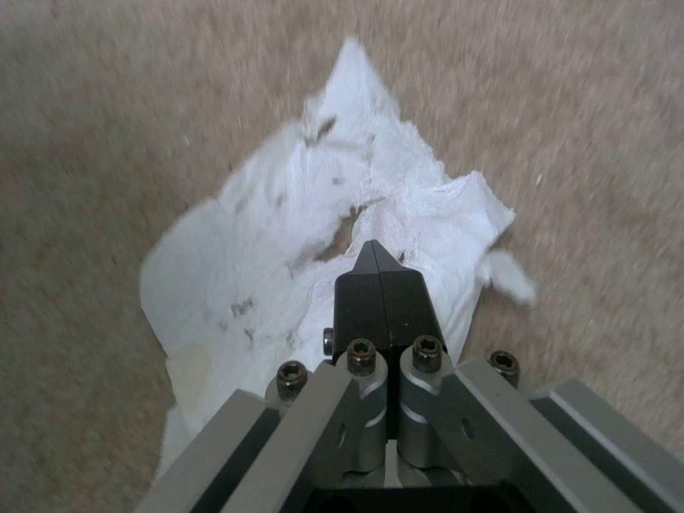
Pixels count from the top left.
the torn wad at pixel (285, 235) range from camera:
13.8 cm.
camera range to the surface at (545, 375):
12.2 cm.
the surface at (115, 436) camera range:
12.5 cm.
